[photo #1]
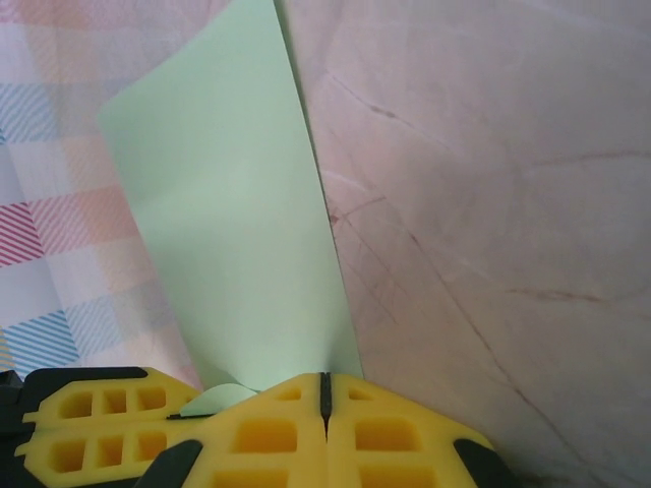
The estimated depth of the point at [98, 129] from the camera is 18.6cm.
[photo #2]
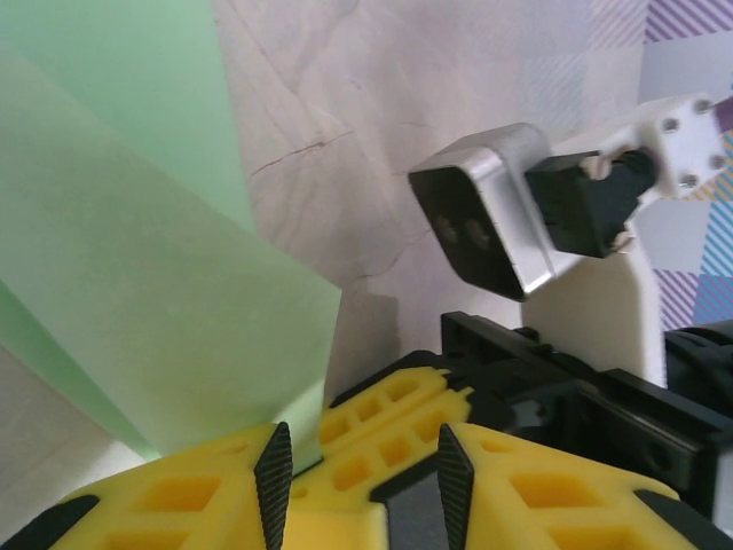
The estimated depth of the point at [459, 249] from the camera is 12.6cm.
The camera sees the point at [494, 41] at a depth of 20.0cm.
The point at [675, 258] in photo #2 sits 54.2cm from the camera.
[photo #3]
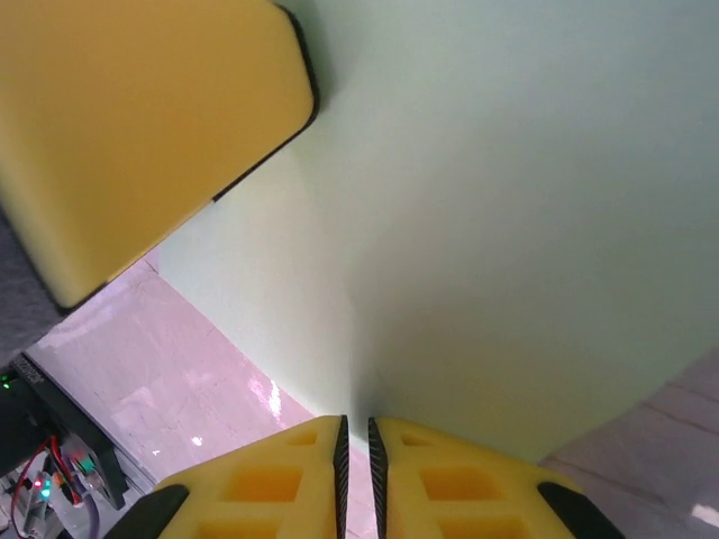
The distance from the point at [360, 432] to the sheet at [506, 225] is 6.1cm.
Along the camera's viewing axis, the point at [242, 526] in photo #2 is 6.4cm out.
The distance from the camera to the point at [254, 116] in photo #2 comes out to 10.9cm.
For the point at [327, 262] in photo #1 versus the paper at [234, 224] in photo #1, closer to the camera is the point at [327, 262] in photo #1.
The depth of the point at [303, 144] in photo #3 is 7.2cm.
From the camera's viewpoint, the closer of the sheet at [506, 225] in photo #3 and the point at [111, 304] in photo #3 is the sheet at [506, 225] in photo #3.
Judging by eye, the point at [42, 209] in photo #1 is 44.2cm from the camera.
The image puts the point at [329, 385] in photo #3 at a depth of 9.7cm.
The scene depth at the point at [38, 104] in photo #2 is 7.5cm.
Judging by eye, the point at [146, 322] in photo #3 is 14.6cm from the camera.
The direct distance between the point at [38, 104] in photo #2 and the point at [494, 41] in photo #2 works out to 18.6cm.
